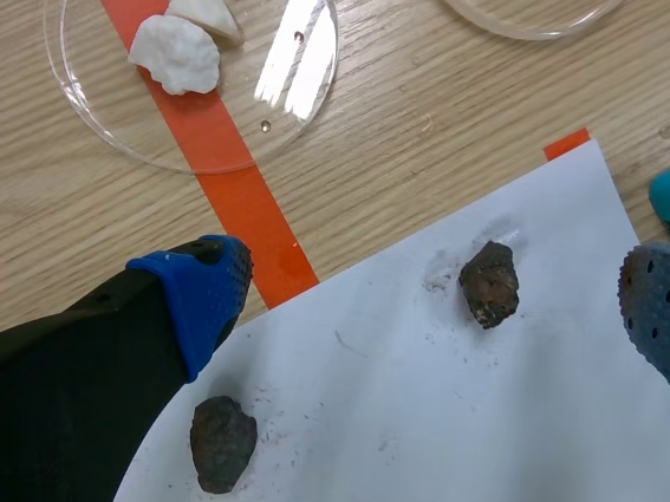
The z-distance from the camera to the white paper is 17 centimeters.
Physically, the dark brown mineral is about 3 centimeters in length.
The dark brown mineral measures 2 centimeters across.
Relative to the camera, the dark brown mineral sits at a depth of 16 centimeters.
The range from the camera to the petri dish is 16 centimeters.
